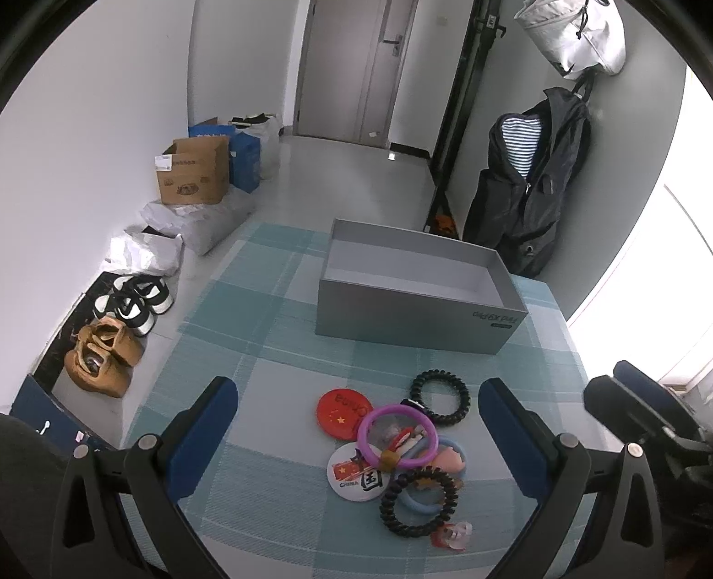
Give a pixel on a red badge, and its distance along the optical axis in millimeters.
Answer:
(340, 409), 187 millimeters

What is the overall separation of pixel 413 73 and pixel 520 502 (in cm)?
252.9

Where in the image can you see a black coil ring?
(440, 398)

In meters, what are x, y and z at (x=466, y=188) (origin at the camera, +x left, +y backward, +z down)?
(-0.485, -1.122, -0.450)

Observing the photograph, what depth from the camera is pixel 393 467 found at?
149 millimetres

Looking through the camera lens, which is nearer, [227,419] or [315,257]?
[227,419]

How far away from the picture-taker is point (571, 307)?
1.366 feet

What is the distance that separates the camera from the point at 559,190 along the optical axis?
40.4 centimetres

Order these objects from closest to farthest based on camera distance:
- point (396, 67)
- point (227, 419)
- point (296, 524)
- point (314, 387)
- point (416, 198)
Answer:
point (227, 419)
point (296, 524)
point (314, 387)
point (416, 198)
point (396, 67)

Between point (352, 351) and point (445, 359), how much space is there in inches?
3.38

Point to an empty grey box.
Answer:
[416, 306]

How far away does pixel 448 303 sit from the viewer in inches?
8.28

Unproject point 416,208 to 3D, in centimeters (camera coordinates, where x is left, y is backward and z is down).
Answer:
(-32.3, -144.8, -43.9)

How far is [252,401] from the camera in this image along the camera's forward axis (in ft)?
0.607

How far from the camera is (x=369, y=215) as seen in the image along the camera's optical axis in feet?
4.249

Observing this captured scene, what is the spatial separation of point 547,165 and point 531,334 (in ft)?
1.112

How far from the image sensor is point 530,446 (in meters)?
0.062

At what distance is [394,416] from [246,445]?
105 mm

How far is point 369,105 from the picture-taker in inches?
79.30

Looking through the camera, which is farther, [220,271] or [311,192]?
[311,192]

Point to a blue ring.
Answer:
(425, 498)

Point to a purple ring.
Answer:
[398,436]

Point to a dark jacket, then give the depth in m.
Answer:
(533, 192), 0.435 m
